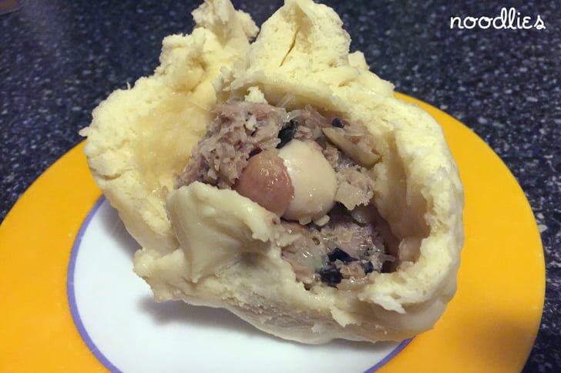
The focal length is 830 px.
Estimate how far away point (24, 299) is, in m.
0.274
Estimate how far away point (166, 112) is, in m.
0.275
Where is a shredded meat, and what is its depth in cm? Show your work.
Position in the image: (311, 240)
Edge pixels: (219, 109), (381, 270)
Apparent size = √((381 − 219)² + (270 − 109)²) = 228 px
Actual size ≈ 7.0 cm
Depth = focal length × actual size ÷ apparent size = 830 × 7.0 ÷ 228 = 25.5 cm
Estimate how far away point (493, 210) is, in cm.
28.3
